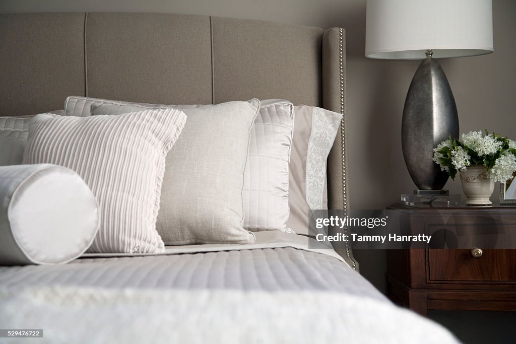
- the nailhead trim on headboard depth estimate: 8.9 feet
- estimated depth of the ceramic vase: 8.2 feet
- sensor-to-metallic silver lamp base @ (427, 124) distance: 8.6 feet
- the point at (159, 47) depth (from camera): 9.0 feet
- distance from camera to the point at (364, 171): 9.7 feet
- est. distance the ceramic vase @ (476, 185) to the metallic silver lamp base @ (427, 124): 0.9 feet
